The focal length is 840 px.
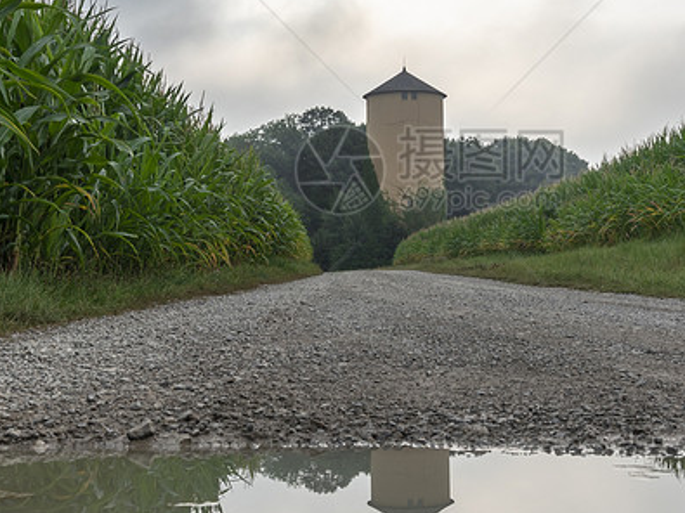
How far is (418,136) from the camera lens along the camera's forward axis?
152 ft

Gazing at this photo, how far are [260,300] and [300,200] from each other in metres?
42.1

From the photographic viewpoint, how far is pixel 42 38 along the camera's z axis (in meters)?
4.03

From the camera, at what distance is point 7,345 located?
10.2ft

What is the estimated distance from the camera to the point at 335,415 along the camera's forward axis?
6.42 ft

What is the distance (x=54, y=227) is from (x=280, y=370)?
239 centimetres

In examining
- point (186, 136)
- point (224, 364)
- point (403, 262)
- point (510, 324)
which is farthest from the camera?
point (403, 262)

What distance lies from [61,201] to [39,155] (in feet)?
1.17

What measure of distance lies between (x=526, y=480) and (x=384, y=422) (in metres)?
0.49

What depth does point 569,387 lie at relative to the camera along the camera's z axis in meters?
2.29

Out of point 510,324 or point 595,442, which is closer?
point 595,442

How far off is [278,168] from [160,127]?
1851 inches

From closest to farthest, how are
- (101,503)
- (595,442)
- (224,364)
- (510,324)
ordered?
(101,503) < (595,442) < (224,364) < (510,324)

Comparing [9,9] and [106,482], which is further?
[9,9]

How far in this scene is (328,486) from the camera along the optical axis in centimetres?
148

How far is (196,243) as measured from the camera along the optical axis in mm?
7340

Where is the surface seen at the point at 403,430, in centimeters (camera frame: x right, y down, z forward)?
(14, 37, 183)

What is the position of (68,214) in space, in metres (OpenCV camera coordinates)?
(-1.49, -0.25, 4.78)

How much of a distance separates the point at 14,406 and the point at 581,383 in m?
1.44

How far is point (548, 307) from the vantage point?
18.6 feet

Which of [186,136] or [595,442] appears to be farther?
[186,136]

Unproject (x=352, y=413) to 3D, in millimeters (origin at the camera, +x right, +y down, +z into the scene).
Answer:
(30, 355, 1972)

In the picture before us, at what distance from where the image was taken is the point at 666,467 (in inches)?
60.7
